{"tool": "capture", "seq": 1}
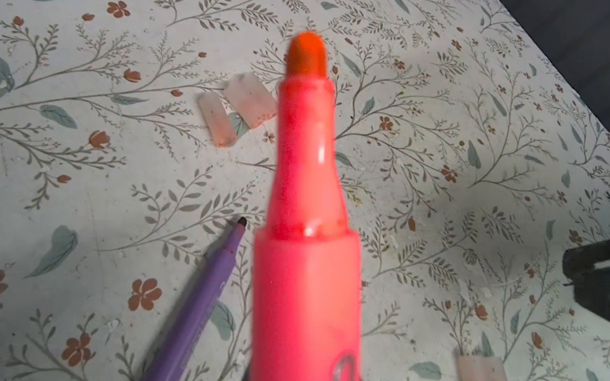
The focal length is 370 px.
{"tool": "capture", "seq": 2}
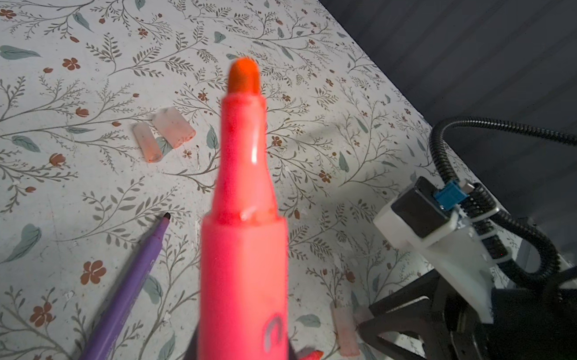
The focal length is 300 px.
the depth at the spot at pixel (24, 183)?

194 millimetres

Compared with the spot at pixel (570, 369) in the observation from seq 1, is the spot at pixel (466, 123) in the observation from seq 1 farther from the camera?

yes

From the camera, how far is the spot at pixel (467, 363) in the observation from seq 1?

274 millimetres

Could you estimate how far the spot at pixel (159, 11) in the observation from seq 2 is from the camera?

374 millimetres

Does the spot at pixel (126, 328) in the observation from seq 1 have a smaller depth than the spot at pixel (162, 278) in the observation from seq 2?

yes

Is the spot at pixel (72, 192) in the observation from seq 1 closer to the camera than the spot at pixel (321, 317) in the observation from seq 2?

yes

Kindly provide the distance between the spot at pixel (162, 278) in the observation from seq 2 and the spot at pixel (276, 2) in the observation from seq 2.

551 millimetres

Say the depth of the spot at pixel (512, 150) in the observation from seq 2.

645 millimetres

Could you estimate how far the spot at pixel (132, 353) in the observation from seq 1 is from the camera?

192 millimetres

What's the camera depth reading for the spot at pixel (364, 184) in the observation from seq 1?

305 millimetres

